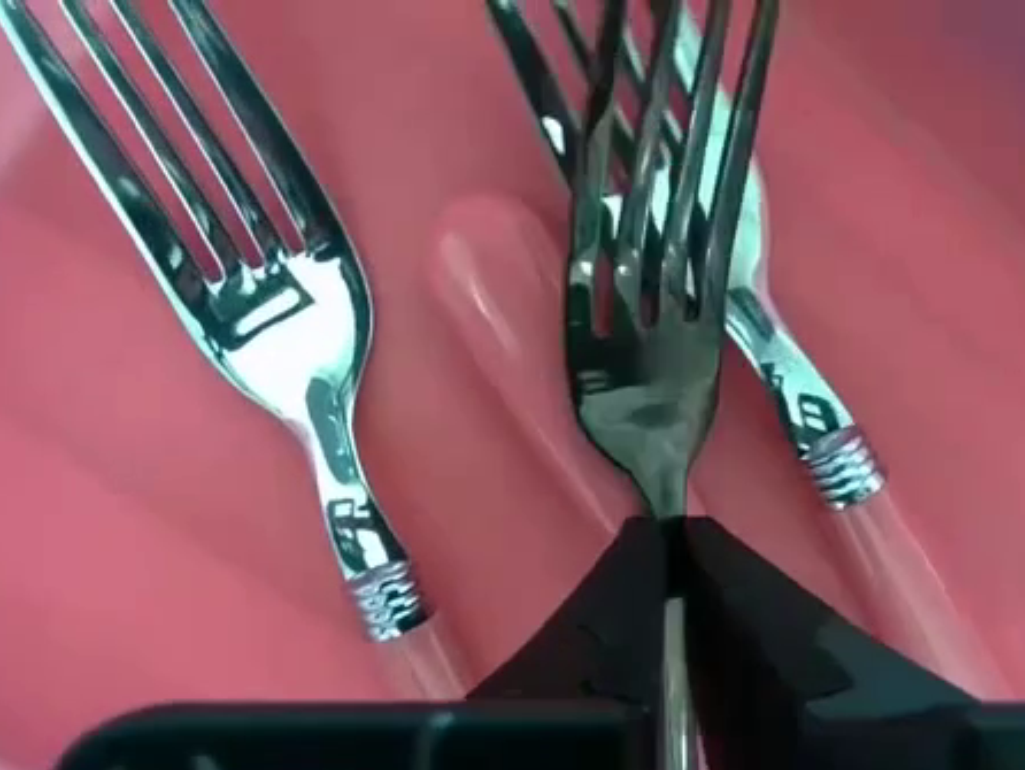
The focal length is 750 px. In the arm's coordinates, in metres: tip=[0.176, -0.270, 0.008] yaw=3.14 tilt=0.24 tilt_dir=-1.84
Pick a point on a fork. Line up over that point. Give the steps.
Fork: at (660, 345)
Spot straight below the gripper: (675, 530)
Offset right in the picture ~ -0.004 m
Offset up in the picture ~ 0.029 m
Picture right, in the arm's axes = (cos(yaw), sin(yaw)) = (cos(3.14), sin(3.14)) = (-1.000, 0.002)
Picture up, in the arm's axes = (-sin(yaw), cos(yaw)) = (-0.002, -1.000)
Move = offset right * picture right + offset up * picture up = -0.004 * (-1.000, 0.002) + 0.029 * (-0.002, -1.000) = (0.004, -0.029) m
Target = tip + move = (0.176, -0.270) + (0.004, -0.029) = (0.180, -0.299) m
Length of the move = sqrt(0.004**2 + (-0.029)**2) = 0.029 m
Lined up already (within 0.02 m)? 0.029 >= 0.02, so no
